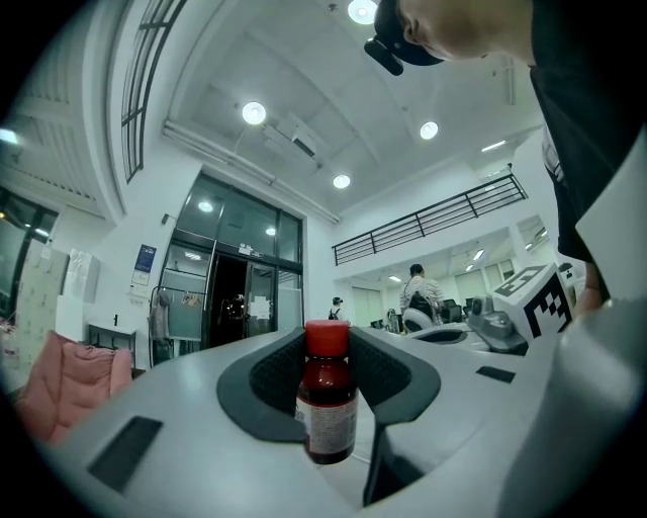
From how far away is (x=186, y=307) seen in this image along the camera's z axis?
2.26 meters

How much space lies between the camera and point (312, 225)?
5.50m

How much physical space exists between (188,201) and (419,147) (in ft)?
22.77

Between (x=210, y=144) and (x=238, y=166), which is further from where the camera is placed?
(x=238, y=166)

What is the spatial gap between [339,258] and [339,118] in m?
4.60

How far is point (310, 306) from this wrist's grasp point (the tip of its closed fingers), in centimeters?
452.3

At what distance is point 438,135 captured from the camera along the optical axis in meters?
3.40

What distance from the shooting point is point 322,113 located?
3296mm

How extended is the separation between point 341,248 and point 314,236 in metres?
1.13

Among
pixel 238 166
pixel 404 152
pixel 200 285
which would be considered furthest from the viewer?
pixel 404 152

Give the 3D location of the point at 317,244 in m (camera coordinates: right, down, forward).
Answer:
(-0.217, -0.424, 5.419)

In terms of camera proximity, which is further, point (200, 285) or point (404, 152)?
point (404, 152)

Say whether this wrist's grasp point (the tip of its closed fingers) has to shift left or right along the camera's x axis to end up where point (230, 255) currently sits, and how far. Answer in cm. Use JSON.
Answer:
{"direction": "left", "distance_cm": 219.3}

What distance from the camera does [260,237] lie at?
163.81 inches

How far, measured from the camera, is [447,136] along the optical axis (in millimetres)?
3319

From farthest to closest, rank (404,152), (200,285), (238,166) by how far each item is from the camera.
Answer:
(404,152)
(238,166)
(200,285)

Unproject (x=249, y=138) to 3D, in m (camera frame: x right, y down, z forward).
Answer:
(-2.173, -3.436, 3.526)

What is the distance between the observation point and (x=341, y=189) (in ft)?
19.30

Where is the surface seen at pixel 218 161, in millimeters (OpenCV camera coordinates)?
(-2606, -2355, 2989)

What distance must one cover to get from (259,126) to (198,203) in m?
2.62

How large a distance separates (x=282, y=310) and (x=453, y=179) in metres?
6.50

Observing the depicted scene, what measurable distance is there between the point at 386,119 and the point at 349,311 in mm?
6607

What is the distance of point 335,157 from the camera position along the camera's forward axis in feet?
15.22

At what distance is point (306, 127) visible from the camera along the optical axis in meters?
3.20

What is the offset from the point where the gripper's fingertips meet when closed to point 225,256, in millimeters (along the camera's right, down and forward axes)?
(-2261, -46, 3054)

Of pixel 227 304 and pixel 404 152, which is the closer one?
pixel 227 304

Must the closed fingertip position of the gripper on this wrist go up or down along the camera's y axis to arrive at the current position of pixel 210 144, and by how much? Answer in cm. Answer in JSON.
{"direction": "up", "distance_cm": 270.9}
